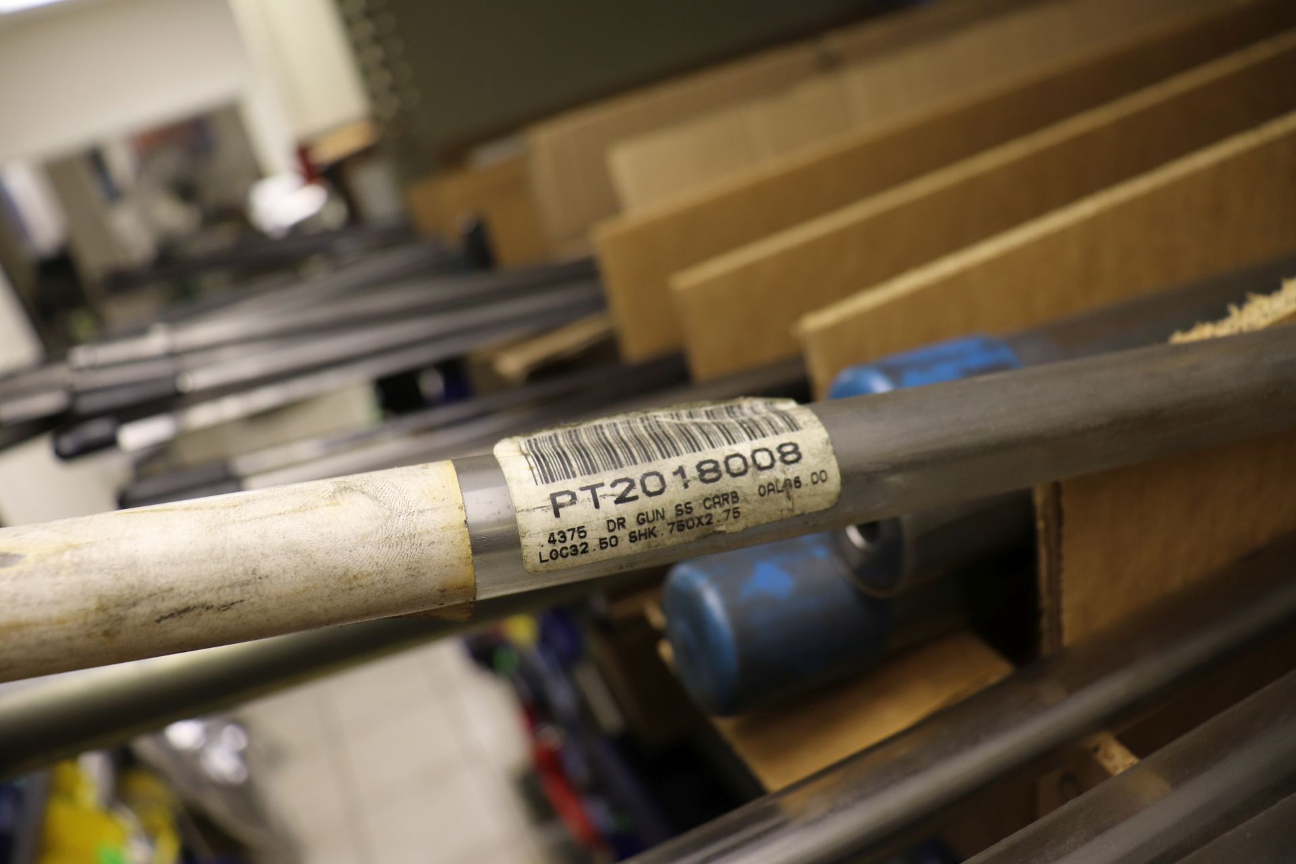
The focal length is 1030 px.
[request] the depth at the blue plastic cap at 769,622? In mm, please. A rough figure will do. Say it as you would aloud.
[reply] two hundred twenty-three millimetres
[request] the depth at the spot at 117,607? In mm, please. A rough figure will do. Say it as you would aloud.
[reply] one hundred thirty-seven millimetres
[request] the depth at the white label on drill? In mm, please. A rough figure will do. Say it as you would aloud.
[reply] one hundred fifty-six millimetres
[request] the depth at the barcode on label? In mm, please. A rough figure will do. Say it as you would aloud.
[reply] one hundred sixty-one millimetres
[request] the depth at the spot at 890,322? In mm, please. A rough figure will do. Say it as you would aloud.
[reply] two hundred seventy-one millimetres
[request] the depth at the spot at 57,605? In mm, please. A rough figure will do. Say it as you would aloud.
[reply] one hundred thirty-four millimetres
